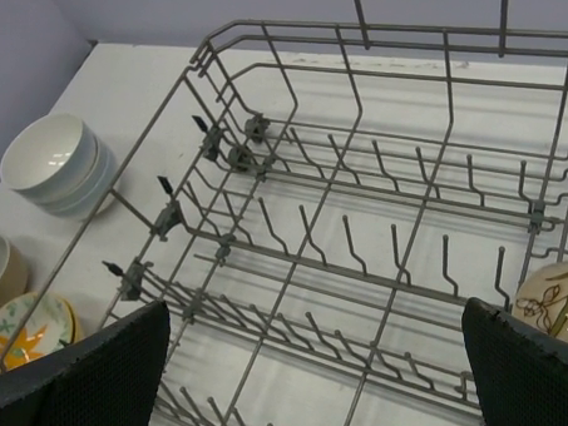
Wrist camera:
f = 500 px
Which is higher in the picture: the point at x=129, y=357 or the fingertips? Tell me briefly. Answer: In the picture, the fingertips appear higher than the point at x=129, y=357.
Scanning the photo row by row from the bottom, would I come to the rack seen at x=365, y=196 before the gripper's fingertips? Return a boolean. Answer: False.
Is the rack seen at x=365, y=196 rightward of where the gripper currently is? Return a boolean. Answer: true
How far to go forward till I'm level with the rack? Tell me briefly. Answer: About 30.9 centimetres.
